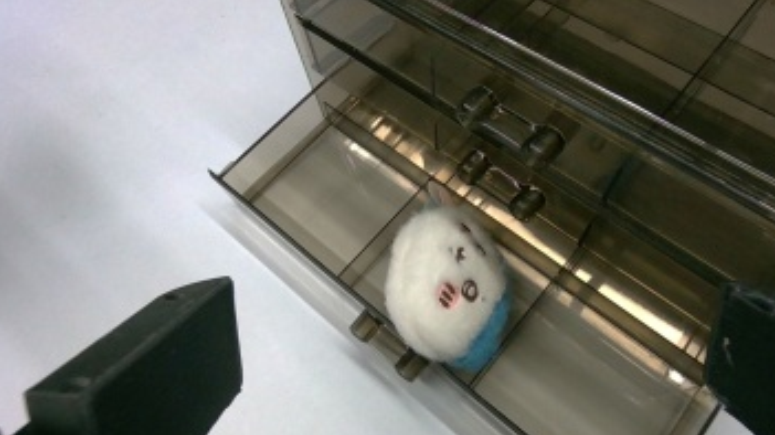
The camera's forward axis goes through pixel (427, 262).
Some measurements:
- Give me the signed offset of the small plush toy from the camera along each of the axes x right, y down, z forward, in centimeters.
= (0.7, 0.6, 16.8)
